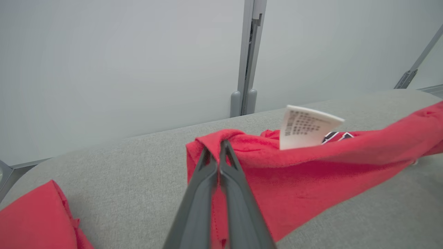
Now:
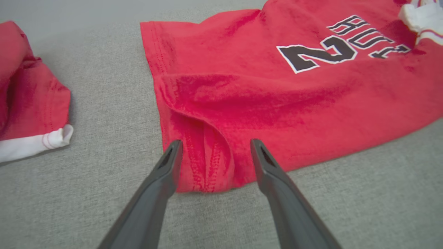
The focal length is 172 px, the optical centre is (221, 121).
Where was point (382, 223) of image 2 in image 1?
out of view
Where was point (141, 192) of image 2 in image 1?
on the gripper
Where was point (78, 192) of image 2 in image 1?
out of view
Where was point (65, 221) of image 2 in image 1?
out of view
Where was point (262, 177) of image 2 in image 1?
on the gripper
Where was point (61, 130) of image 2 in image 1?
out of view
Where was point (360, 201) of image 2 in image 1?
out of view
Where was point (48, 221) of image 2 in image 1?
out of view
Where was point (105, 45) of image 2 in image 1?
[145, 201]
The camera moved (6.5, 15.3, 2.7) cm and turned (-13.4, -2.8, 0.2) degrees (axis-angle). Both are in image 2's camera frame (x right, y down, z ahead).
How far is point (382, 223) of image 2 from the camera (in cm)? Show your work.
Match in image 1: out of view, so can't triangulate
Estimated depth ≈ 10.8 cm
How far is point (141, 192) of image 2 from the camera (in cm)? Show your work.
Match in image 1: it moves with the camera, so can't triangulate
Estimated depth ≈ 6.7 cm
